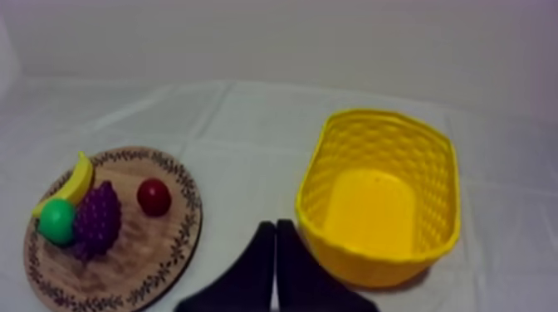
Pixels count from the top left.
How much further from the lens than the grapes seen at [96, 217] is the basket seen at [379, 199] (inches)? Just the number.
3.1

What's the z-distance of point [75, 82] from the camera (inches)? Just the number.
27.5

What is the distance between the camera and the board seen at [166, 250] (inches)? Just the number.
15.2

